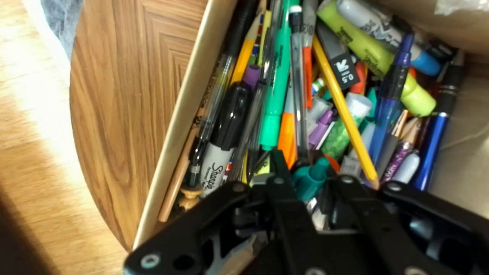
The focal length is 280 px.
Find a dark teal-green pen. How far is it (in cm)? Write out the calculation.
Position in the image: (311, 181)
Endpoints: (307, 166), (318, 191)
Span in the image = √((318 − 307)² + (191 − 166)²) = 27 px
Real span ≈ 1.5 cm
Depth = focal length × real span / span in the image = 280 × 1.5 / 27 = 15.6 cm
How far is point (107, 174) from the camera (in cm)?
28.4
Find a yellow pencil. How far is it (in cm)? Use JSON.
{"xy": [344, 111], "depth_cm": 20.2}
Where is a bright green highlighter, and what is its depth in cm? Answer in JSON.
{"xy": [278, 76], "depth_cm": 19.6}
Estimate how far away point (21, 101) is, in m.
1.256
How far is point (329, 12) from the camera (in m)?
0.181
